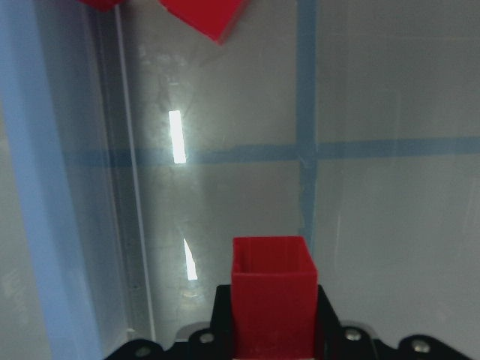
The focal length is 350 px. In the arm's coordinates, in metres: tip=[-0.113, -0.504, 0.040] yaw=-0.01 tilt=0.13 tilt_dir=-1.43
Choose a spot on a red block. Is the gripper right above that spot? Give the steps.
Red block: at (267, 292)
Going straight down, the gripper lands at: (261, 257)
Gap right in the image ≈ -0.003 m
Gap up in the image ≈ 0.031 m, after correcting for the viewing angle (in raw pixels, the point is below the landing spot)
Image right, in the arm's axes = (cos(yaw), sin(yaw)) = (cos(-0.01), sin(-0.01)) = (1.000, -0.010)
Image up, in the arm's axes = (-sin(yaw), cos(yaw)) = (0.010, 1.000)
Move = gap right × image right + gap up × image up = -0.003 × (1.000, -0.010) + 0.031 × (0.010, 1.000) = (-0.003, 0.031) m
Goal = tip + move = (-0.113, -0.504) + (-0.003, 0.031) = (-0.116, -0.473) m
Distance to move = √((-0.003)² + 0.031²) = 0.031 m
Lined up (within 0.02 m)? 0.031 ≥ 0.02, so no
